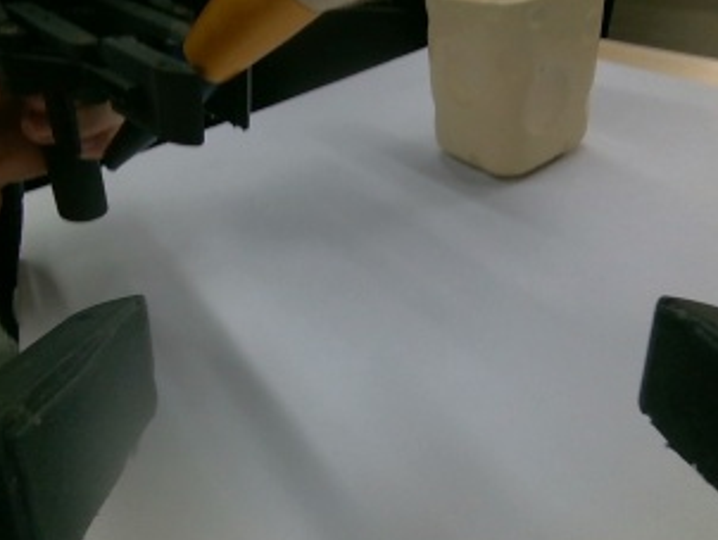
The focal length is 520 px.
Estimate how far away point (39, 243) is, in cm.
38.2
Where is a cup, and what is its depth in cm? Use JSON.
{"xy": [509, 41], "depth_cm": 27.3}
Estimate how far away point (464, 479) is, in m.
0.187
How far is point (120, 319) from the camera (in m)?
0.074
